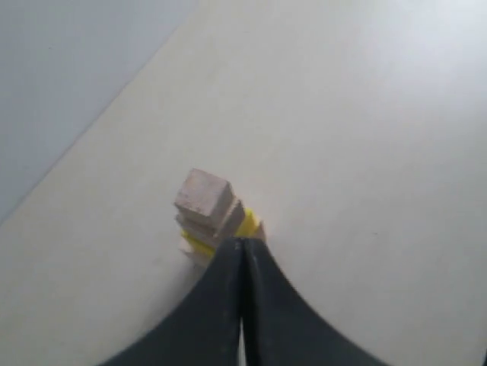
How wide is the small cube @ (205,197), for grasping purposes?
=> Roughly 0.05 m.
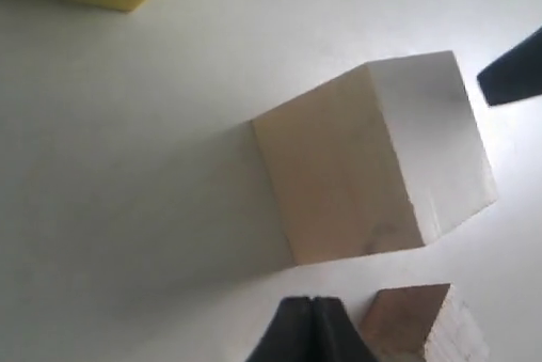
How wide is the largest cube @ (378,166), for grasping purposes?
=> Roughly 0.10 m.
